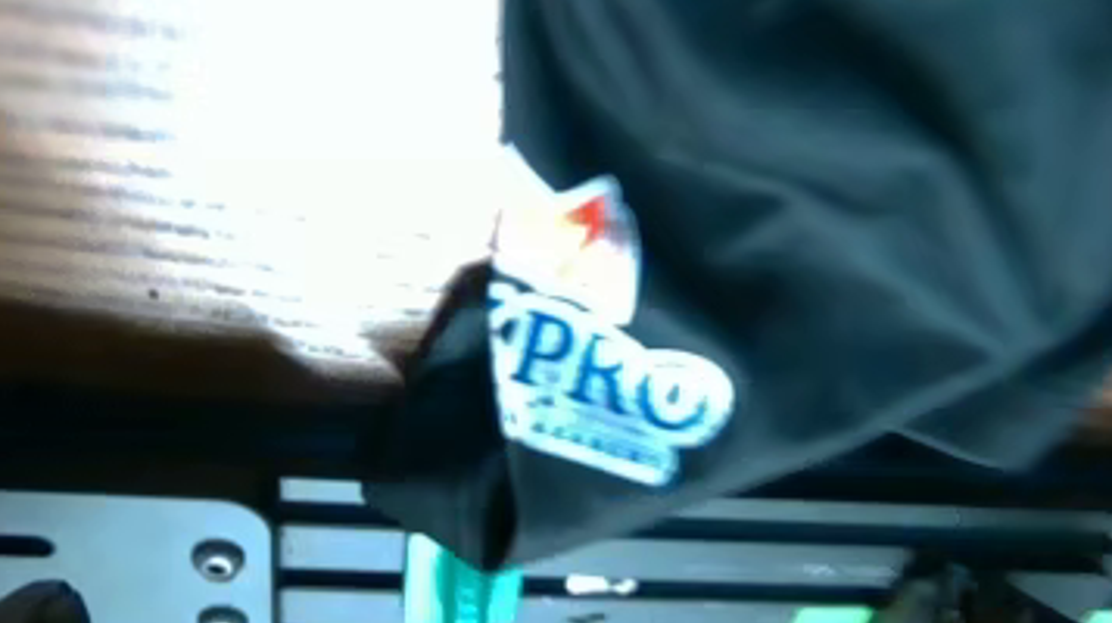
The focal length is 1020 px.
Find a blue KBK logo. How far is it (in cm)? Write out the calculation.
Position in the image: (612, 406)
Endpoints: (493, 352), (710, 439)
Apparent size = √((710 − 493)² + (439 − 352)²) = 234 px
Physical size ≈ 3.9 cm
Distance from the camera = focal length × physical size / apparent size = 1020 × 3.9 / 234 = 17.0 cm
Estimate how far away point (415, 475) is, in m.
0.175
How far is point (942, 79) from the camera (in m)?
0.155
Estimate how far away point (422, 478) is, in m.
0.174
